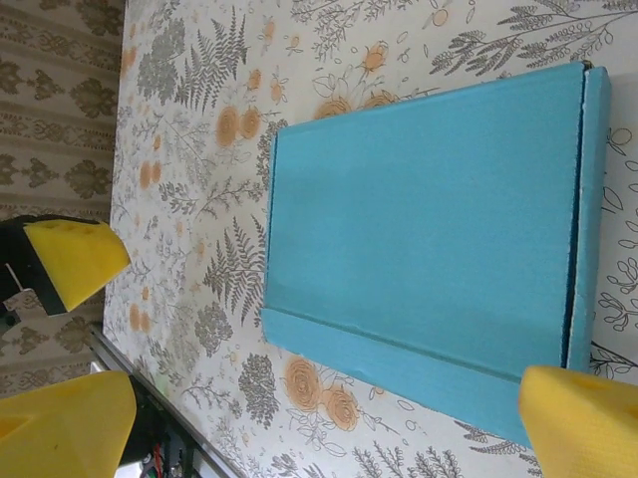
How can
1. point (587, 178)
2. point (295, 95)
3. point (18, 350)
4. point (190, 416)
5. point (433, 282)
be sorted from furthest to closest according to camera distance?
point (18, 350)
point (190, 416)
point (295, 95)
point (433, 282)
point (587, 178)

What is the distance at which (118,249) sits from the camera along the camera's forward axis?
223 mm

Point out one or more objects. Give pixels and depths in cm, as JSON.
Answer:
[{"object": "box", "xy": [429, 219], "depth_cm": 19.2}]

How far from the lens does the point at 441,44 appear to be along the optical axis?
22.1 centimetres

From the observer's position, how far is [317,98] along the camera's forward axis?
0.962 ft

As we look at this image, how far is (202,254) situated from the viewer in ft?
1.360

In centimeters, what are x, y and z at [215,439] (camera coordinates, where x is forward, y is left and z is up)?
(38.8, 10.7, -20.2)

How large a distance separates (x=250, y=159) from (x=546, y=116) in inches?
10.00

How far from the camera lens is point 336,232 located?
23.7 cm

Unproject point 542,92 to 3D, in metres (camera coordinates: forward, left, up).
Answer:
(0.157, -0.090, 0.060)

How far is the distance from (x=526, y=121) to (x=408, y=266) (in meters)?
0.085

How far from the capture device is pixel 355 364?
0.225 metres

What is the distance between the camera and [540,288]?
0.155 m

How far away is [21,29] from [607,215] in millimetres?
797

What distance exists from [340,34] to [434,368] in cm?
23.3

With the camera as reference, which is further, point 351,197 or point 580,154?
point 351,197

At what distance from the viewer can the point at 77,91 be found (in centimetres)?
65.8

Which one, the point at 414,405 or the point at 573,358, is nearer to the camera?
the point at 573,358
